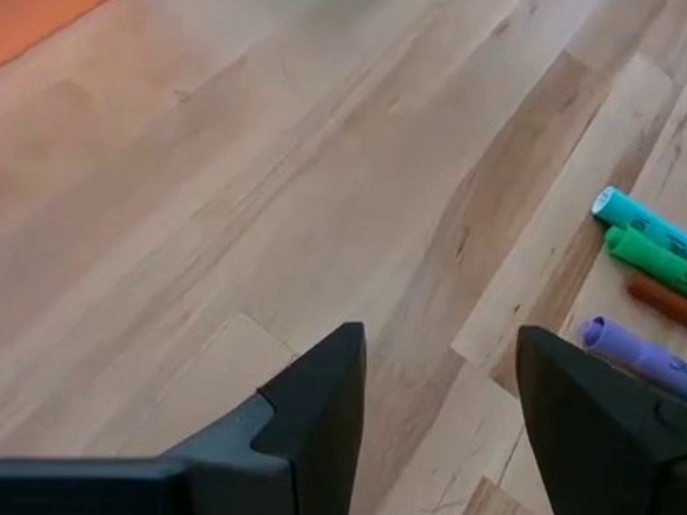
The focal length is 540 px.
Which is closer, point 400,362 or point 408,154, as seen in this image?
point 400,362

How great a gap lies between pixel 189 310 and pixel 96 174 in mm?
76

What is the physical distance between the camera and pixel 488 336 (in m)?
0.264

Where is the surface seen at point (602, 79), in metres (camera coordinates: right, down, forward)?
(0.178, -0.123, 0.356)

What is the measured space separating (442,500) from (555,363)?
170 mm

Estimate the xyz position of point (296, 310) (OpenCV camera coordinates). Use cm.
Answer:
(-2.1, 2.4, 25.0)

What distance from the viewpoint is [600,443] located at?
69 mm

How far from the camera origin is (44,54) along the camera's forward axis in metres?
0.273

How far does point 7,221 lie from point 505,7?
12.57 inches

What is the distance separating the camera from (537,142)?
32.0cm

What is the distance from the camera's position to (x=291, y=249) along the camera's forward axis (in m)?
0.260

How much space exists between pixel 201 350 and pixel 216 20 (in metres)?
0.182

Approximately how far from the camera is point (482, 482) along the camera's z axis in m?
0.235

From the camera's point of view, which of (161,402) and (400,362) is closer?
(161,402)

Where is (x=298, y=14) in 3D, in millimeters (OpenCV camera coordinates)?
(-25, -141, 318)

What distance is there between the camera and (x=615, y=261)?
0.977 feet

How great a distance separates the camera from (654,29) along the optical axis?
0.391 meters

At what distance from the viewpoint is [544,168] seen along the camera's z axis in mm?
314

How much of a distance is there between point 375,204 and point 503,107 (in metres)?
0.114

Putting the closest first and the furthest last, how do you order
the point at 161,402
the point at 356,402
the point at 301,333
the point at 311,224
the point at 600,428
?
the point at 600,428, the point at 356,402, the point at 161,402, the point at 301,333, the point at 311,224

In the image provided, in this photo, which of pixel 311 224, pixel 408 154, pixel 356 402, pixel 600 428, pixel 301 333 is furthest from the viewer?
pixel 408 154

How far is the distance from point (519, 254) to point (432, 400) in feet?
0.313
